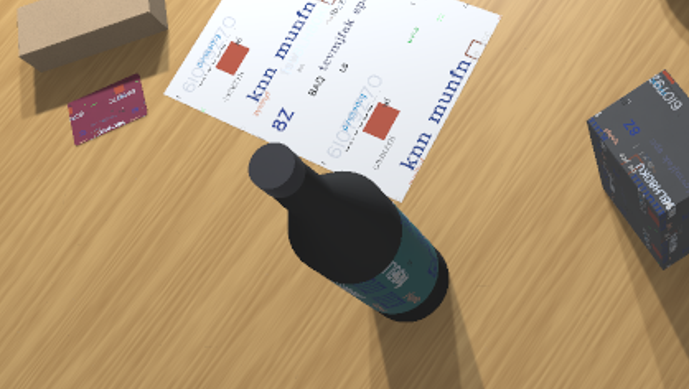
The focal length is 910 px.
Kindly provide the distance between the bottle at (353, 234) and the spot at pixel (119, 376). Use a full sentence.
Between the bottle at (353, 234) and the spot at pixel (119, 376), the distance is 0.371 meters.
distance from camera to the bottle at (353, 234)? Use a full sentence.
The z-distance from the camera to the bottle at (353, 234) is 0.624 meters.
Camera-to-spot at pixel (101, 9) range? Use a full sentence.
Measured from the camera, the spot at pixel (101, 9) is 0.994 meters away.
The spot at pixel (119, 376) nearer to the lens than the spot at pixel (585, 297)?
Nope.
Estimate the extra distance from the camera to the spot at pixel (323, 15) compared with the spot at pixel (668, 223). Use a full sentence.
Compared with the spot at pixel (668, 223), the spot at pixel (323, 15) is farther from the lens by 0.312 meters.
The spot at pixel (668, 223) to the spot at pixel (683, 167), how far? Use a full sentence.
Measured point to point, the spot at pixel (668, 223) and the spot at pixel (683, 167) are 0.045 meters apart.
